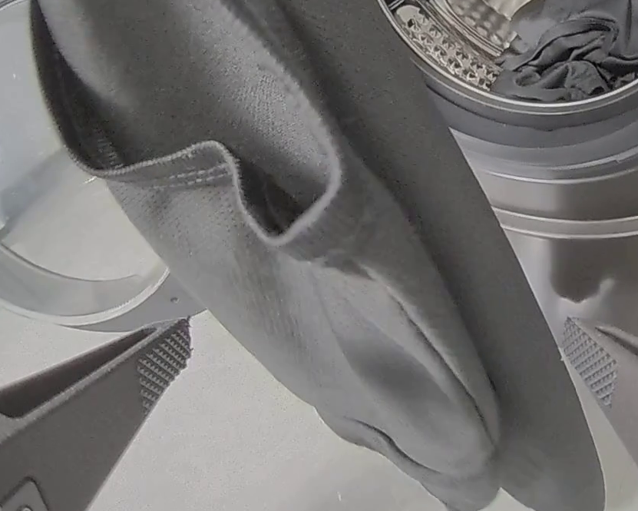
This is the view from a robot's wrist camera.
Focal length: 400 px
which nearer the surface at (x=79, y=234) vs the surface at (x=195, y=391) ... The surface at (x=79, y=234).
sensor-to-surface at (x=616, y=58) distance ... 10.4 in.
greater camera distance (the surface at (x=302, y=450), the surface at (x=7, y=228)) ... The surface at (x=302, y=450).
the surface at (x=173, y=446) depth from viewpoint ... 26.4 in.
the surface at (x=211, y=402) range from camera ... 27.8 in.
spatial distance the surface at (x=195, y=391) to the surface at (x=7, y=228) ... 18.1 in.
